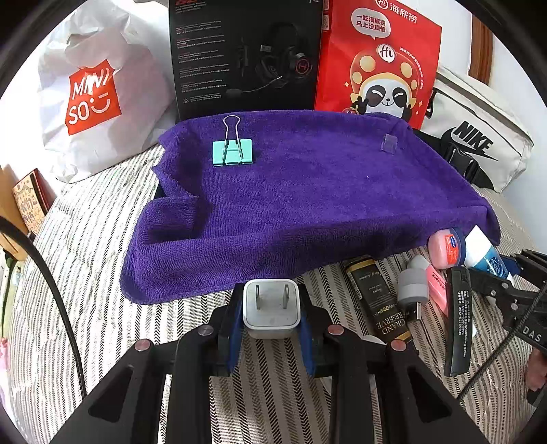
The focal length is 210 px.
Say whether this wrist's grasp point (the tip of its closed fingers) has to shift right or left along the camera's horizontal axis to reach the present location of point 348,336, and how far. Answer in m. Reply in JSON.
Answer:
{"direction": "right", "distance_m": 0.031}

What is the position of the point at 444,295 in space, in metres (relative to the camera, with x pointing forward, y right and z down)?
(0.109, 0.127, 0.043)

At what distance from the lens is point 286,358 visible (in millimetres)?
101

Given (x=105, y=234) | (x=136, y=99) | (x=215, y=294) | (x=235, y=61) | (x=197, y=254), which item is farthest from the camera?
(x=235, y=61)

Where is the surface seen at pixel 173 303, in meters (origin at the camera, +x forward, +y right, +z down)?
(0.120, -0.062, 0.043)

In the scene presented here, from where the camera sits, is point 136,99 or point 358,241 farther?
point 136,99

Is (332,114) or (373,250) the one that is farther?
(332,114)

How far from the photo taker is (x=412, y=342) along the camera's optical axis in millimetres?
95

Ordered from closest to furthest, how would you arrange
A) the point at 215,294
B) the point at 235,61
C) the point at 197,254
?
the point at 197,254 < the point at 215,294 < the point at 235,61

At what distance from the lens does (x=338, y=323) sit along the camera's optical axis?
0.371ft

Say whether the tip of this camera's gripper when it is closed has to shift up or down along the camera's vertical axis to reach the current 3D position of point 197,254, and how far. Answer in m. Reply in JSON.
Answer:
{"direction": "up", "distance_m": 0.026}

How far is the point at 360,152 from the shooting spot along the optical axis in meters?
0.236

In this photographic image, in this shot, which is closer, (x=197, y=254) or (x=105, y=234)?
(x=197, y=254)

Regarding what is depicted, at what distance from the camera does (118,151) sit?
0.704ft

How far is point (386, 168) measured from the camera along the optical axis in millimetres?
217

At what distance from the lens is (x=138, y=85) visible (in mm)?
166

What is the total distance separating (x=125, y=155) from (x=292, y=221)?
254mm

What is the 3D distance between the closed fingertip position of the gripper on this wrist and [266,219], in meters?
0.055

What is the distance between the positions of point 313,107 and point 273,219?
0.767 feet

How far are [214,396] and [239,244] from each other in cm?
8.5

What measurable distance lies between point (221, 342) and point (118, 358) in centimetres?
8.9

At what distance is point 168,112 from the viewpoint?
247mm

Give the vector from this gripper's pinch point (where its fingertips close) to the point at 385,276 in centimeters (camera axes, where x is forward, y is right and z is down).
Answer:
(0.1, 8.3, -0.6)

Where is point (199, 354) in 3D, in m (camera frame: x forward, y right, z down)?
(0.062, -0.025, 0.041)

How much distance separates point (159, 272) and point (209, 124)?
0.199 metres

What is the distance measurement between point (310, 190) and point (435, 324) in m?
0.152

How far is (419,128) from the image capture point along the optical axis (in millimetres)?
298
